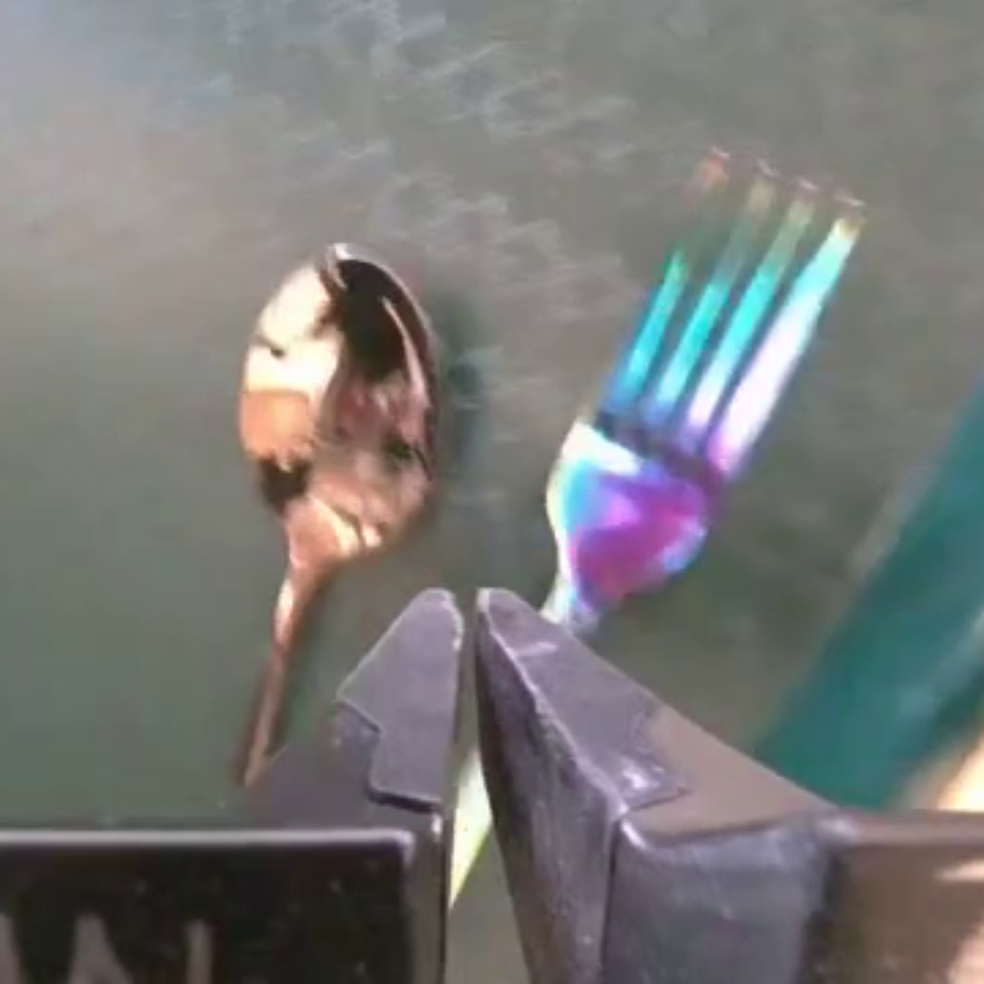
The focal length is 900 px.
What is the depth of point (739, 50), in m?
0.132
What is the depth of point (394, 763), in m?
0.065
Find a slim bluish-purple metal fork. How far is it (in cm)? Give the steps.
Position in the image: (665, 433)
Endpoints: (614, 365), (758, 437)
Size in pixels = sqrt((758 - 614)^2 + (437 - 365)^2) = 161 px
Actual size: about 2.5 cm
Depth = focal length * actual size / size in pixels = 900 * 2.5 / 161 = 14.0 cm
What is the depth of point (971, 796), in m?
0.137
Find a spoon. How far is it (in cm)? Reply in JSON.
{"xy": [337, 405], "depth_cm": 16.2}
